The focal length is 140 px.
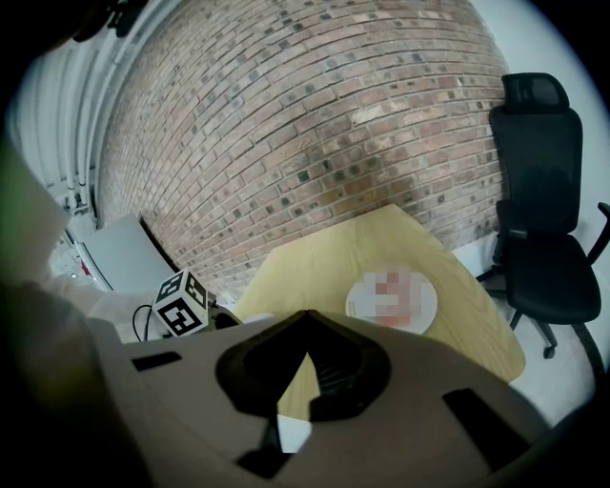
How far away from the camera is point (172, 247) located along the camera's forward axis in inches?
36.30

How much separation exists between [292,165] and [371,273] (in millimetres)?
481

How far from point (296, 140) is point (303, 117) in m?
0.090

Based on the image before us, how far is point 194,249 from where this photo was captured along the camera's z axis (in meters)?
0.871

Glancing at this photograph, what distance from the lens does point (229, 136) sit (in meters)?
0.493

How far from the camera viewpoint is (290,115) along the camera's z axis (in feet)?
1.423

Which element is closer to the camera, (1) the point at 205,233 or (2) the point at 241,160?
(2) the point at 241,160

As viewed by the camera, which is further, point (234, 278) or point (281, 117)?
point (234, 278)

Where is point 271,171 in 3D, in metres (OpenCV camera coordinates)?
(-0.145, -0.284, 0.553)

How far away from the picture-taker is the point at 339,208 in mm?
591

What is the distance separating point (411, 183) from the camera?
19.07 inches

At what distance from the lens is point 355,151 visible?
1.536ft

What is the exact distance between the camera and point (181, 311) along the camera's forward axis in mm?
150

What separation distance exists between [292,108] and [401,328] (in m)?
0.692

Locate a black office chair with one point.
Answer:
[538,219]

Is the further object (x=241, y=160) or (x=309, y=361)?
(x=241, y=160)

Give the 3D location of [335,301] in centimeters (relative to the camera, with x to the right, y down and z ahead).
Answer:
(6.1, 13.0, 28.3)

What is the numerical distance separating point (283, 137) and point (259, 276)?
551 mm
